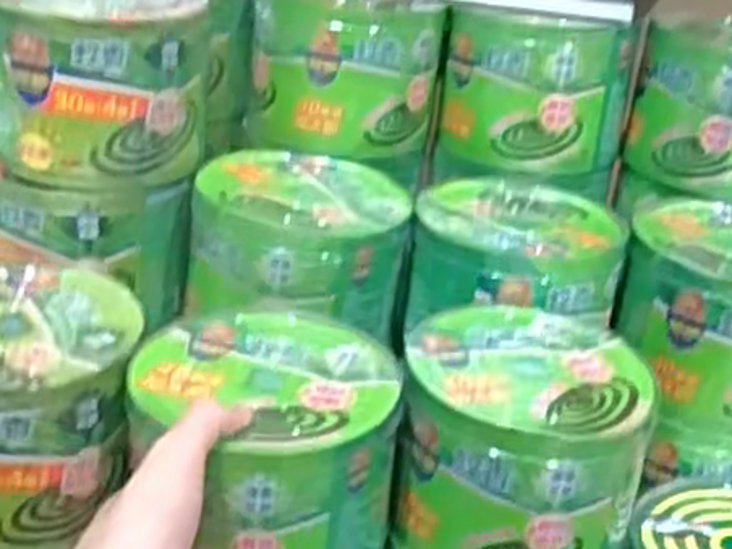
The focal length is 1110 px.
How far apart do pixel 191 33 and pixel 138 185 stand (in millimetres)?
97

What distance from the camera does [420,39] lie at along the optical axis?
0.757 meters

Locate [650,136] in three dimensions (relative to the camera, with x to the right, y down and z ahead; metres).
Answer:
(0.202, -0.098, 0.788)

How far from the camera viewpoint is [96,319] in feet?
1.942

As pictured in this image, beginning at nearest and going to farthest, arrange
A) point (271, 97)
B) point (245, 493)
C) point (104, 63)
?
point (245, 493) → point (104, 63) → point (271, 97)

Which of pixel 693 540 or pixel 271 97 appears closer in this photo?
pixel 693 540

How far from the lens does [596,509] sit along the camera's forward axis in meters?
0.568

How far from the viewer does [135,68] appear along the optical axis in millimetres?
640

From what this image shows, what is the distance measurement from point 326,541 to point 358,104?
33.1 cm

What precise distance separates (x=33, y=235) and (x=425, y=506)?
0.290 metres

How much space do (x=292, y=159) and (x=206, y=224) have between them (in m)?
0.086

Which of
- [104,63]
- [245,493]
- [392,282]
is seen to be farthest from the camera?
[392,282]

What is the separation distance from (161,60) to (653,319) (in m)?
0.335

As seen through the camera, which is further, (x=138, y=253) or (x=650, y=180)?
(x=650, y=180)

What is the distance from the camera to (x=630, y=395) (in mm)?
585

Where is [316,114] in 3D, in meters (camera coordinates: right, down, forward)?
(-0.034, -0.109, 0.758)

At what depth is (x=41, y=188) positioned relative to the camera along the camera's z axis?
2.226 ft

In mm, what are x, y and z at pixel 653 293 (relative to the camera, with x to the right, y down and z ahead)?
(178, 12, 682)

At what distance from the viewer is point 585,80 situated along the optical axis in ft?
2.456

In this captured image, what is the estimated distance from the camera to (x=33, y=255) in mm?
686

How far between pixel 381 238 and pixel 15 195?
22.4 centimetres

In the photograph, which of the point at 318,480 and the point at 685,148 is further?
the point at 685,148

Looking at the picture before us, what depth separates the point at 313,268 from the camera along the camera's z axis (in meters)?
0.656
